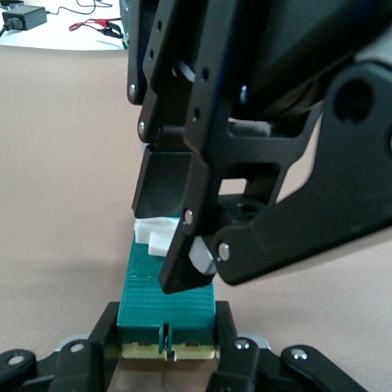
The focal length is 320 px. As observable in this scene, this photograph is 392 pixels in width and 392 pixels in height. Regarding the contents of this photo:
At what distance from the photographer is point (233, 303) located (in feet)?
0.578

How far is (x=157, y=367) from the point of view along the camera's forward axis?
0.144m

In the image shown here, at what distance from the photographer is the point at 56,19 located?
725 millimetres

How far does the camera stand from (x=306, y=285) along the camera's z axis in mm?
191

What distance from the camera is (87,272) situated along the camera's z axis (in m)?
0.183

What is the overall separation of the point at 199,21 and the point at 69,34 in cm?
64.7

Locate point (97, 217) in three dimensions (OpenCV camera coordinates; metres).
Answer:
(-0.069, 0.015, 0.220)

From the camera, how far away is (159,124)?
0.435 ft

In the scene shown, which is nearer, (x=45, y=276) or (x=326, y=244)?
(x=326, y=244)

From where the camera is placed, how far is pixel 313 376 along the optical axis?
0.315ft

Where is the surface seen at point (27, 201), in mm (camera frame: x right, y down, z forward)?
(-123, 4, 227)

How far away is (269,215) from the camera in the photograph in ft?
0.262

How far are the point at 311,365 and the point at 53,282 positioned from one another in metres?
0.140

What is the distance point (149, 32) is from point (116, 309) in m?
0.124

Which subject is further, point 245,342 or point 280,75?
point 245,342

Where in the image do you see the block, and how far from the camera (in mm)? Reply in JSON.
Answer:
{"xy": [163, 305], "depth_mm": 137}

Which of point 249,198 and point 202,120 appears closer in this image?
point 202,120

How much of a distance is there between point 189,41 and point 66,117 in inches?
10.48
